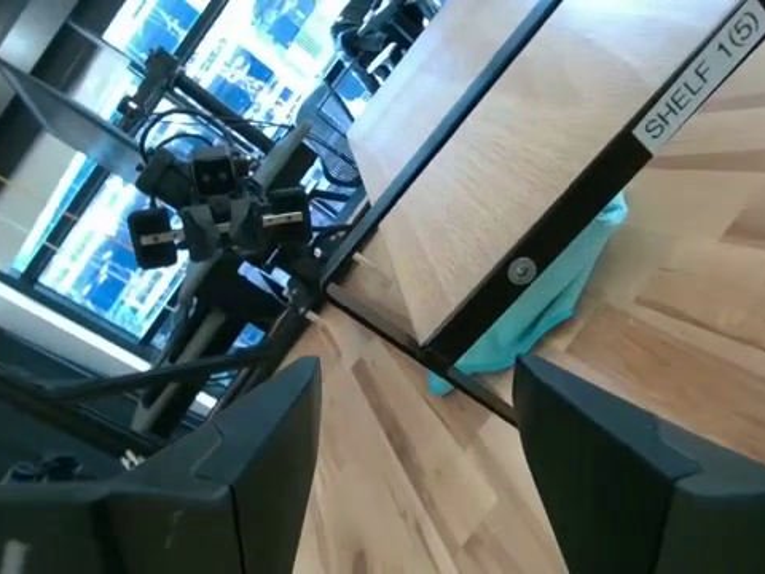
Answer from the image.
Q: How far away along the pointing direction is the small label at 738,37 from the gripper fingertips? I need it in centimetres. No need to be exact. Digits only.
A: 3
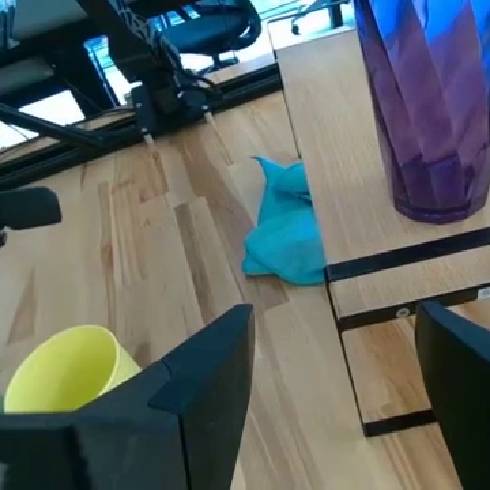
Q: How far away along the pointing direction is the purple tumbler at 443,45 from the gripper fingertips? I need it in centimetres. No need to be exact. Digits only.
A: 12
